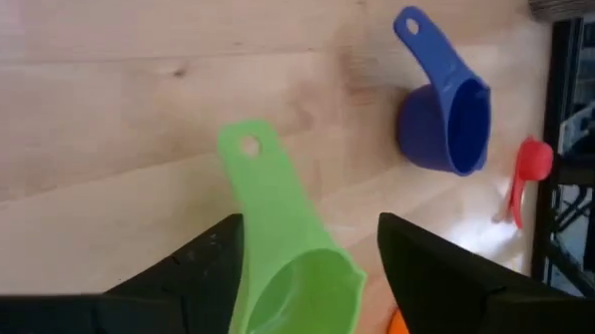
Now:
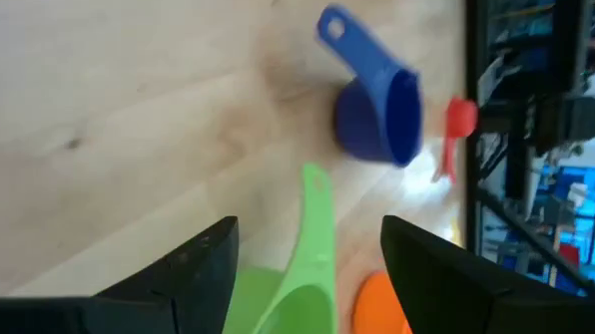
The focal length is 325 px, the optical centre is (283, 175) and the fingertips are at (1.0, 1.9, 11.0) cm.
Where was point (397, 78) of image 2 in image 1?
[467, 86]
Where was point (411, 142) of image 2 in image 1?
[475, 155]
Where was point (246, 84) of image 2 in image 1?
[322, 65]
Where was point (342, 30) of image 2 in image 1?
[417, 30]
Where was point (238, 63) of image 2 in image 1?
[318, 45]
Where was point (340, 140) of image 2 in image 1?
[401, 142]
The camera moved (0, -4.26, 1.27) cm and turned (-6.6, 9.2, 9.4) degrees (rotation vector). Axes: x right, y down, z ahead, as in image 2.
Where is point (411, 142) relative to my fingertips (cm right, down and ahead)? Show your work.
Match in image 1: (475, 155)
Lens distortion: small
With the camera's turn undone = (475, 155) rotated by (6.6, -9.2, -9.4) degrees = (405, 95)
Shift in y = 95 - 142 = -47 px
Pixels from centre = 95 - 175 = -80 px
Depth = (focal length · move down - pixels from centre · move ahead) / shift = (325 · (-4.26) - (-80) · 1.27) / (-47) = (-1384.5 - (-101.6)) / (-47) = -1282.9 / (-47) = 27.3 cm
Right of the camera ≈ 10.9 cm
Down from the camera ≈ -2.8 cm
From the fingertips = (right, down, depth) - fingertips = (10.9, -2.8, 27.3) - (1.0, 1.9, 11.0) = (9.9, -4.7, 16.3) cm
Between the fingers? no
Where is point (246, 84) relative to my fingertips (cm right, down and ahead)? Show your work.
Match in image 1: (322, 65)
Lens distortion: small
With the camera's turn undone = (322, 65) rotated by (6.6, -9.2, -9.4) degrees = (248, 21)
Shift in y = 21 - 84 = -63 px
Pixels from centre = 21 - 175 = -154 px
Depth = (focal length · move down - pixels from centre · move ahead) / shift = (325 · (-4.26) - (-154) · 1.27) / (-63) = (-1384.5 - (-195.58)) / (-63) = -1188.92 / (-63) = 18.9 cm
Right of the camera = (x - centre x) · depth / focal length = (246 - 283) · 18.9 / 325 = -2.2 cm
Down from the camera = (y - centre y) · depth / focal length = (84 - 175) · 18.9 / 325 = -5.3 cm
From the fingertips = (right, down, depth) - fingertips = (-2.2, -5.3, 18.9) - (1.0, 1.9, 11.0) = (-3.2, -7.2, 7.9) cm
Between the fingers? no
